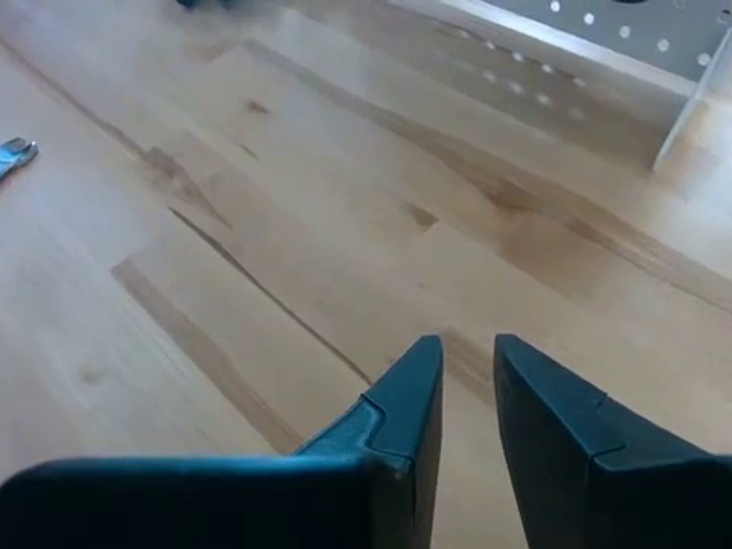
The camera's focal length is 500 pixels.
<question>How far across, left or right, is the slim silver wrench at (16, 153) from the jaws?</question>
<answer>Left: 27.0 cm</answer>
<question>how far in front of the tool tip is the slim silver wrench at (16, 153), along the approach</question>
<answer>21.2 cm</answer>
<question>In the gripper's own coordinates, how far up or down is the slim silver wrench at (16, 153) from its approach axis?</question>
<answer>Up: 1.6 cm</answer>
